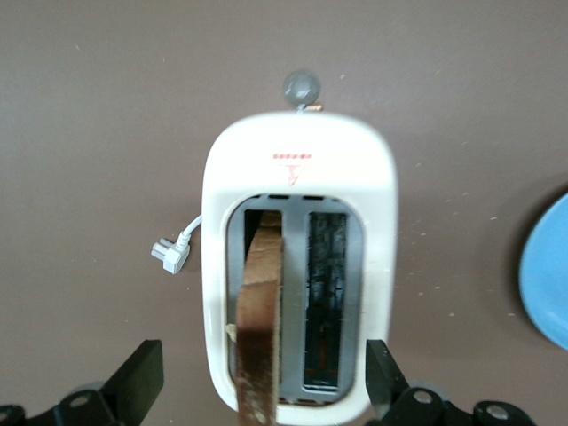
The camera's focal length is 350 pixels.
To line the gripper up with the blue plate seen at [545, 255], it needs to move 27 centimetres right.
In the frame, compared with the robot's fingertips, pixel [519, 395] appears lower.
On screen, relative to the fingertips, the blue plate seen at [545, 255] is higher.
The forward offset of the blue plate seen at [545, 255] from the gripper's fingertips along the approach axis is 19 centimetres.
